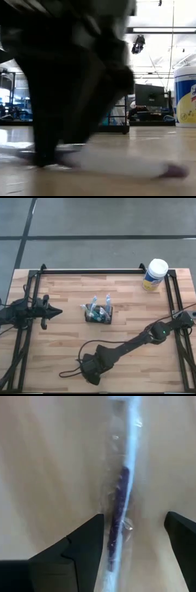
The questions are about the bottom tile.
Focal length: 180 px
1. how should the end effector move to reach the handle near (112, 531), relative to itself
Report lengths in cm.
left 1.7 cm, down 0.9 cm and forward 0.3 cm
